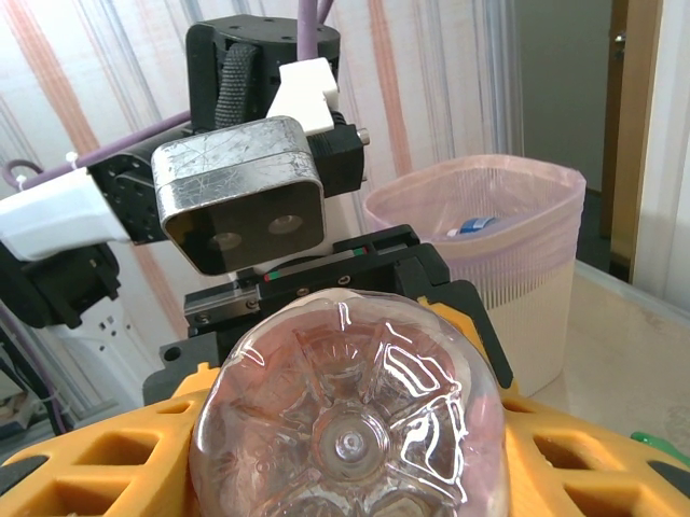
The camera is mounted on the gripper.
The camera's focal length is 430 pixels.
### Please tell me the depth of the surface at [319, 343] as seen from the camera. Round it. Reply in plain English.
Measured from the camera, the surface at [319, 343] is 8 centimetres away.

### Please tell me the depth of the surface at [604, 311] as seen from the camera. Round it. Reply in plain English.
Measured from the camera, the surface at [604, 311] is 73 centimetres away.

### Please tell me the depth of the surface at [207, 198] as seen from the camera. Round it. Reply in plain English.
Measured from the camera, the surface at [207, 198] is 10 centimetres away.

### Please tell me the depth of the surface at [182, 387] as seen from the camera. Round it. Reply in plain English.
Measured from the camera, the surface at [182, 387] is 14 centimetres away.

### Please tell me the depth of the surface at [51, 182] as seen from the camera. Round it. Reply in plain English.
Measured from the camera, the surface at [51, 182] is 31 centimetres away.

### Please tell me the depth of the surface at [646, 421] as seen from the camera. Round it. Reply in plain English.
Measured from the camera, the surface at [646, 421] is 54 centimetres away.

